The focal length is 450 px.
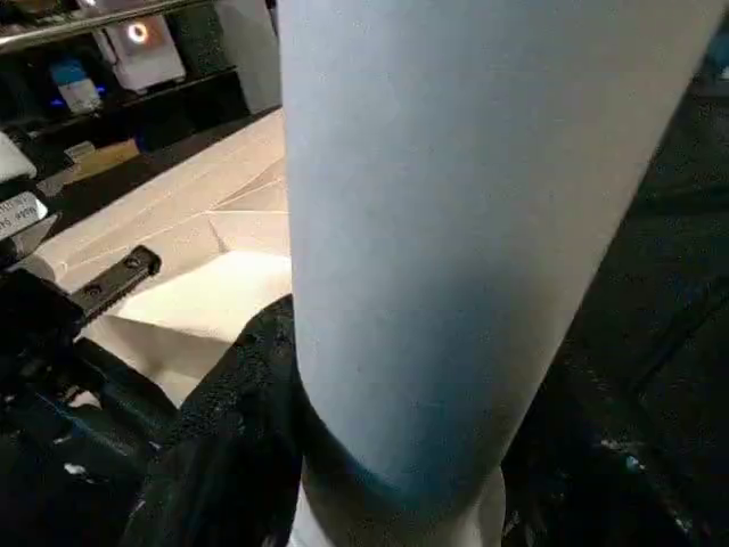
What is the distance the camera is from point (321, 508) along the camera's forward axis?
0.082 m

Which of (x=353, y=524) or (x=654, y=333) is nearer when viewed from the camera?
(x=353, y=524)

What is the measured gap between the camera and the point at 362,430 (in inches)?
2.61

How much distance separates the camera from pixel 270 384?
7.0 cm

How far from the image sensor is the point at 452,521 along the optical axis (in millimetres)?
79

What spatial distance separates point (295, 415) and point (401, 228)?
0.038m

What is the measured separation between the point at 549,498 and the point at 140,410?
179mm

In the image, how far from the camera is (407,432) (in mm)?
64

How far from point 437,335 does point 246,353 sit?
0.035 metres

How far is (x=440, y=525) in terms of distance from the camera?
79mm

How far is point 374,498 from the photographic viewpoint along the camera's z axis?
2.92 inches

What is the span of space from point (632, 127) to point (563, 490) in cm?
5.2

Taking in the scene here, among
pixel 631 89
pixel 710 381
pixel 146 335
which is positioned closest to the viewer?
pixel 631 89

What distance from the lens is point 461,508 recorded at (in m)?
0.078

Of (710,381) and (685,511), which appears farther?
(710,381)

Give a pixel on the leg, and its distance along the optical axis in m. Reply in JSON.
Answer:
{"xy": [456, 228], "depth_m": 0.048}

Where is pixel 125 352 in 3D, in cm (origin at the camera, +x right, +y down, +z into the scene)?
(-16.6, 5.2, 31.3)

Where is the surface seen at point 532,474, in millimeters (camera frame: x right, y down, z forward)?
(27, 32, 73)
